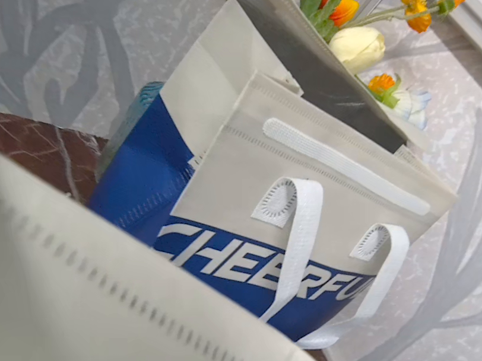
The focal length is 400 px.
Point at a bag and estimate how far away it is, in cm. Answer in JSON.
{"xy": [197, 188], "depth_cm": 20.9}
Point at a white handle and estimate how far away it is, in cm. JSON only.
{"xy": [327, 334], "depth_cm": 31.7}
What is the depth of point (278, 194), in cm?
23.4
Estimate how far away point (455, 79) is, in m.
0.512
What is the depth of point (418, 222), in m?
0.299
